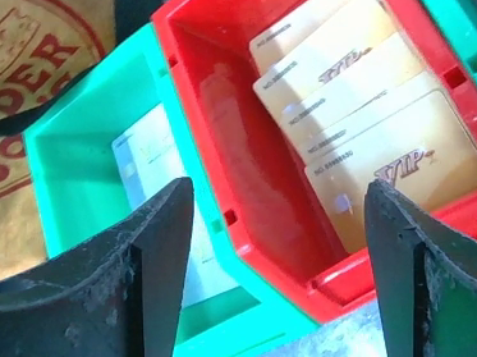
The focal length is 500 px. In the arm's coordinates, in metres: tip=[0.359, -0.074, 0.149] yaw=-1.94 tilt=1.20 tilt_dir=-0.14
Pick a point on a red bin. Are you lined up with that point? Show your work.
Red bin: pixel (229, 123)
Going straight down, the gripper lands at: (403, 217)
Error right in the picture ≈ -0.073 m
Error up in the picture ≈ 0.049 m
Picture right, in the arm's axes = (cos(yaw), sin(yaw)) = (cos(-1.94), sin(-1.94)) = (-0.361, -0.933)
Picture up, in the arm's axes = (-sin(yaw), cos(yaw)) = (0.933, -0.361)
Move = error right × picture right + error up × picture up = -0.073 × (-0.361, -0.933) + 0.049 × (0.933, -0.361) = (0.072, 0.050) m
Target = tip + move = (0.359, -0.074) + (0.072, 0.050) = (0.431, -0.024) m
Length of the move = √(0.072² + 0.050²) = 0.088 m
Lined up (within 0.02 m)? 0.088 ≥ 0.02, so no
